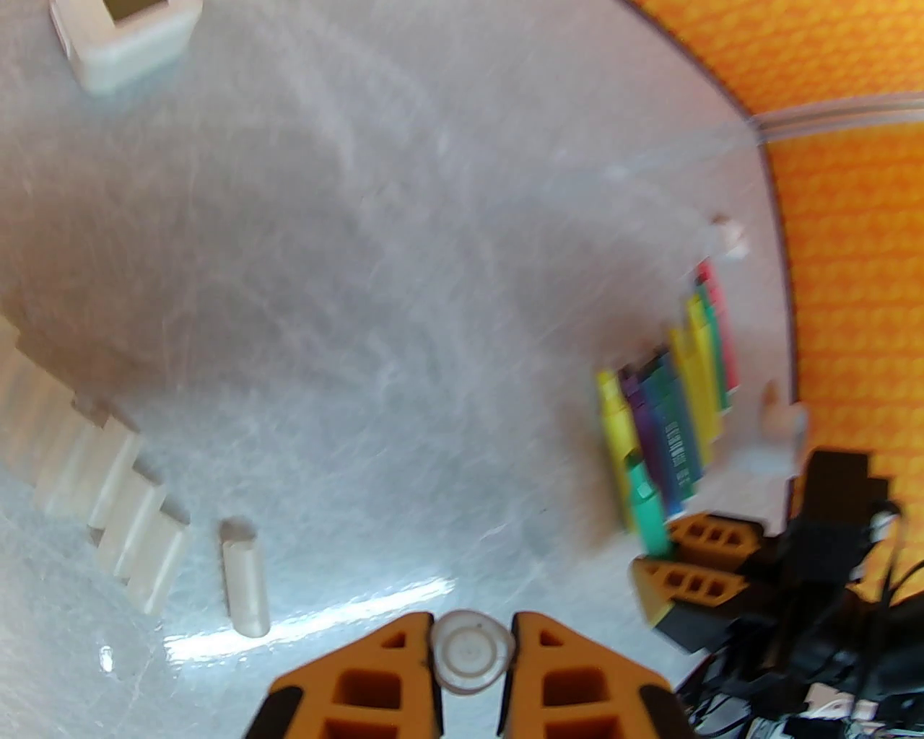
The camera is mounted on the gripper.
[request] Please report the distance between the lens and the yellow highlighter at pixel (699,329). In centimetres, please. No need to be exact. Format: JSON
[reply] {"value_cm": 34}
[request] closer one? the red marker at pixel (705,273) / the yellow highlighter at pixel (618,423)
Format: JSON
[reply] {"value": "yellow highlighter"}
